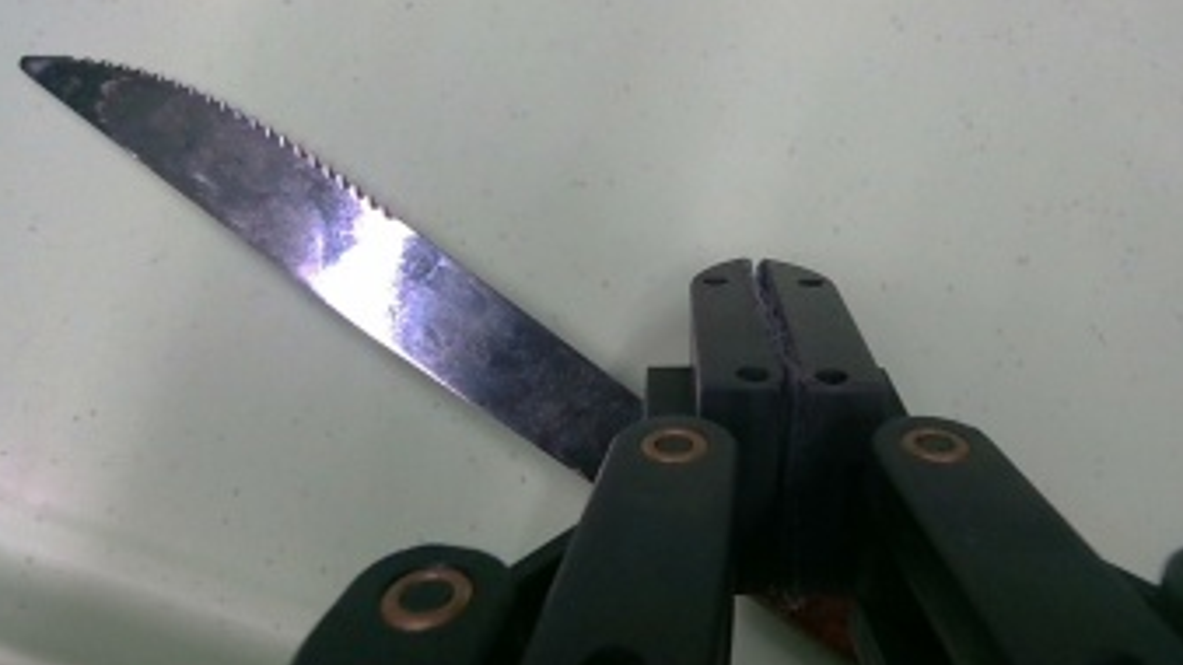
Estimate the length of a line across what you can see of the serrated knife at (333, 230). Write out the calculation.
Actual size: about 1.5 cm
Endpoints: (298, 279), (361, 194)
Size in pixels = sqrt((361 - 298)^2 + (279 - 194)^2) = 106 px
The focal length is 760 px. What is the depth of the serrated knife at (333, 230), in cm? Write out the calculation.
Depth = focal length * actual size / size in pixels = 760 * 1.5 / 106 = 10.8 cm
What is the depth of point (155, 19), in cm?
10.6
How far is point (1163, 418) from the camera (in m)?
0.116
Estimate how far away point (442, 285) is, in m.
0.107
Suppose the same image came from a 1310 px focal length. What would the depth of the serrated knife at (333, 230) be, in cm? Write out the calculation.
Depth = focal length * actual size / size in pixels = 1310 * 1.5 / 106 = 18.5 cm
